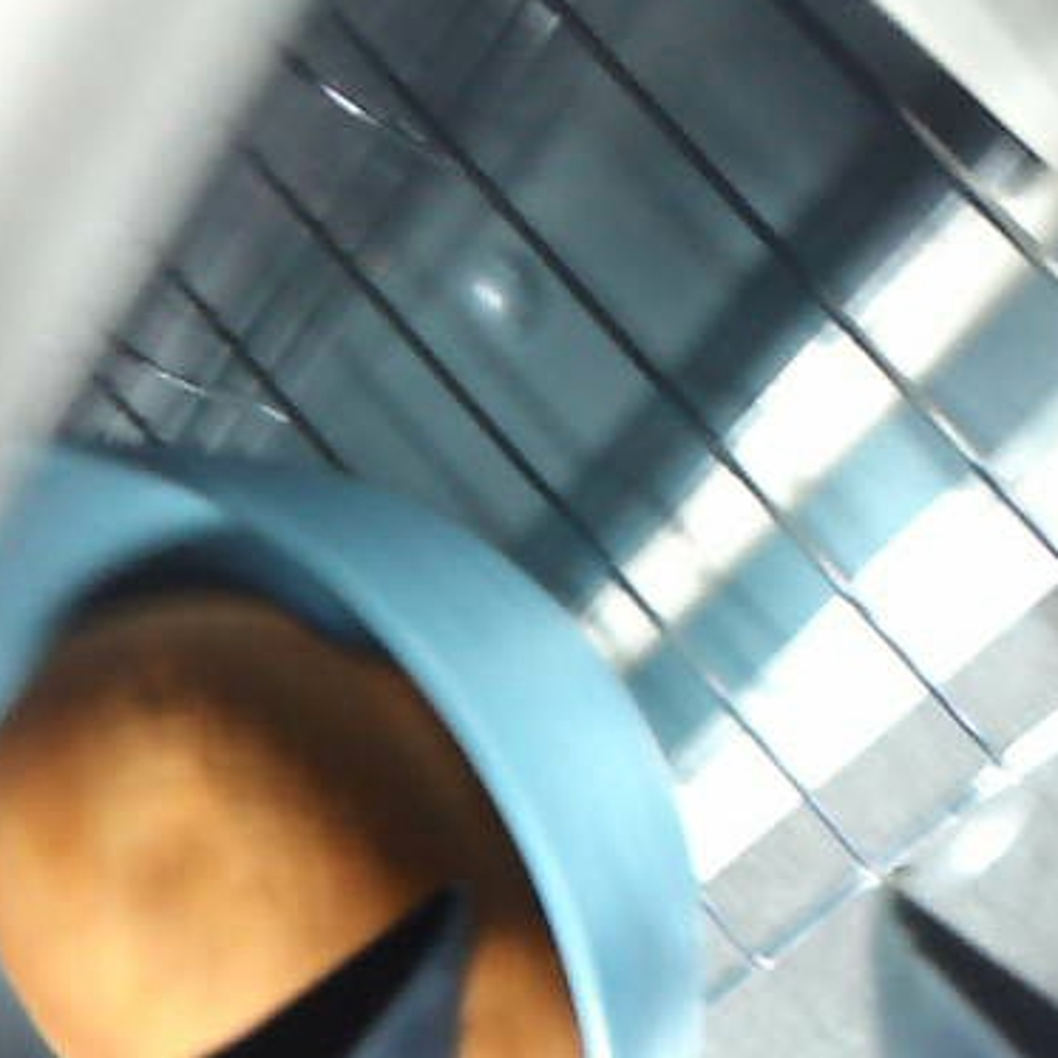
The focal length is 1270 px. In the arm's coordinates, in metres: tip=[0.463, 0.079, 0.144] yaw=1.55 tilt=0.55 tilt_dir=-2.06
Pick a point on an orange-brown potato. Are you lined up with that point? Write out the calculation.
Orange-brown potato: at (216, 789)
Where the gripper would land: (682, 917)
Error right in the image ≈ -0.046 m
Error up in the image ≈ 0.012 m
Image right, in the arm's axes = (cos(yaw), sin(yaw)) = (cos(1.55), sin(1.55)) = (0.021, 1.000)
Image up, in the arm's axes = (-sin(yaw), cos(yaw)) = (-1.000, 0.021)
Move = error right × image right + error up × image up = -0.046 × (0.021, 1.000) + 0.012 × (-1.000, 0.021) = (-0.013, -0.046) m
Target = tip + move = (0.463, 0.079) + (-0.013, -0.046) = (0.450, 0.033) m
Distance to move = √((-0.013)² + (-0.046)²) = 0.048 m
Lined up (within 0.02 m)? 0.048 ≥ 0.02, so no
